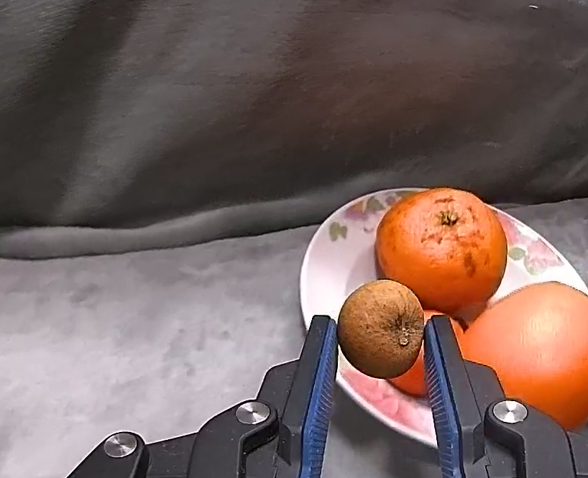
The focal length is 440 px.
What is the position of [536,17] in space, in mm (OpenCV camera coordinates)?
(147, -140, 221)

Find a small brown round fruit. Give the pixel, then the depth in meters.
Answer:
(381, 328), 0.112 meters

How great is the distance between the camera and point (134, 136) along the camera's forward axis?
21.6 centimetres

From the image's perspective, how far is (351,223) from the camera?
9.95 inches

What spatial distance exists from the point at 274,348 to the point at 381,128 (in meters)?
0.142

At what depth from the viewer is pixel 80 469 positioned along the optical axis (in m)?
0.068

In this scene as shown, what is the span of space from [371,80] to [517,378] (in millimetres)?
167

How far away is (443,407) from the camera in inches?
3.25

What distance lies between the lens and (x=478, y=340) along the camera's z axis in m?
0.151

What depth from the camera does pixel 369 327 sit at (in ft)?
0.372

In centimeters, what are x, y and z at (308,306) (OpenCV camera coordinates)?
(0.6, 3.1, 20.4)

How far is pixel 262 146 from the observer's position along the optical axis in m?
0.239

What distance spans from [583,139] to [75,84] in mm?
375

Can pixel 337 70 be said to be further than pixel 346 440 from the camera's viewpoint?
Yes

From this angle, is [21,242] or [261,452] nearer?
[261,452]

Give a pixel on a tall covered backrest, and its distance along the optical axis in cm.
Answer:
(175,39), 18.7 cm

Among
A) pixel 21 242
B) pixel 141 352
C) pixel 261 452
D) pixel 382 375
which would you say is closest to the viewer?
pixel 261 452

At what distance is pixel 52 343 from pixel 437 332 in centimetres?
18.6

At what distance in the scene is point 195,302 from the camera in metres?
0.230

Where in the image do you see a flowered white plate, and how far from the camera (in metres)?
[327,251], 0.236 metres
